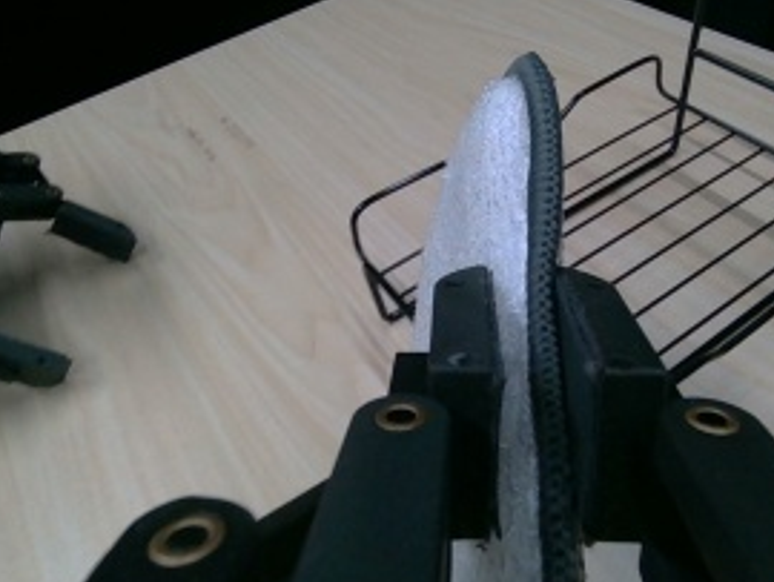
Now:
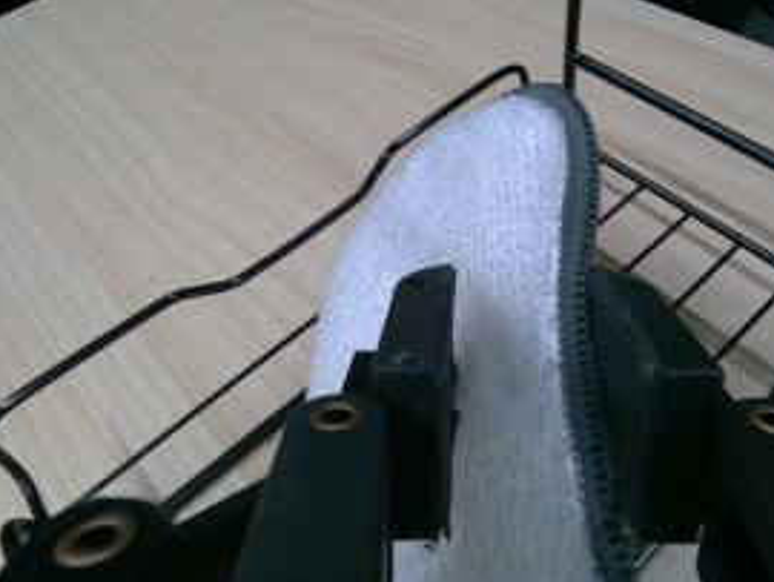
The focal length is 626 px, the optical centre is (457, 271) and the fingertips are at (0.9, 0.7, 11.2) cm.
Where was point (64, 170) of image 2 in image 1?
[322, 121]
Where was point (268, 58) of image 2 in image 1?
[458, 61]
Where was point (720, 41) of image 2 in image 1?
out of view
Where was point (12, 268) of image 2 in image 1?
[297, 174]
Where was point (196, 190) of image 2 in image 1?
[416, 136]
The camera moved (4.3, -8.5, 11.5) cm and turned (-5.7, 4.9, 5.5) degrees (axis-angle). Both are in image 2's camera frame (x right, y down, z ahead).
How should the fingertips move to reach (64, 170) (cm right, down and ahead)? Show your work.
In image 1: (322, 121)
Lens distortion: small
Corrected for the turn = (322, 121) rotated by (5.7, -4.9, -5.5) degrees = (242, 66)
Shift in x = 242 - 64 = 178 px
Pixels from centre = 242 - 457 = -215 px
Depth = (focal length * move right - pixels from centre * move ahead) / shift = (626 * 4.3 - (-215) * 11.5) / 178 = (2691.8 - (-2472.5)) / 178 = 5164.3 / 178 = 29.0 cm
Right of the camera ≈ -18.4 cm
Down from the camera ≈ -4.7 cm
From the fingertips = (right, down, depth) - fingertips = (-18.4, -4.7, 29.0) - (0.9, 0.7, 11.2) = (-19.3, -5.4, 17.8) cm
If I closed now, would that point be between the fingertips? no
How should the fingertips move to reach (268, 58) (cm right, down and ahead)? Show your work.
In image 1: (458, 61)
Lens distortion: small
Corrected for the turn = (458, 61) rotated by (5.7, -4.9, -5.5) degrees = (379, -9)
Shift in x = 379 - 268 = 111 px
Pixels from centre = 379 - 457 = -78 px
Depth = (focal length * move right - pixels from centre * move ahead) / shift = (626 * 4.3 - (-78) * 11.5) / 111 = (2691.8 - (-897)) / 111 = 3588.8 / 111 = 32.3 cm
Right of the camera = (x - centre x) * depth / focal length = (268 - 457) * 32.3 / 626 = -9.8 cm
Down from the camera = (y - centre y) * depth / focal length = (58 - 271) * 32.3 / 626 = -11.0 cm
From the fingertips = (right, down, depth) - fingertips = (-9.8, -11.0, 32.3) - (0.9, 0.7, 11.2) = (-10.7, -11.7, 21.1) cm
If I closed now, would that point be between the fingertips? no
